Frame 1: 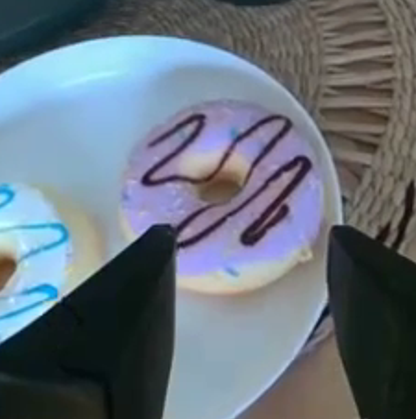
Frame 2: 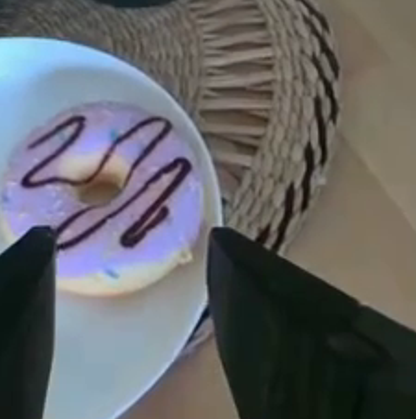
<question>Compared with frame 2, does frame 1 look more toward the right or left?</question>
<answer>Left</answer>
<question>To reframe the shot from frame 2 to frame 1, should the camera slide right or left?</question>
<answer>Left</answer>
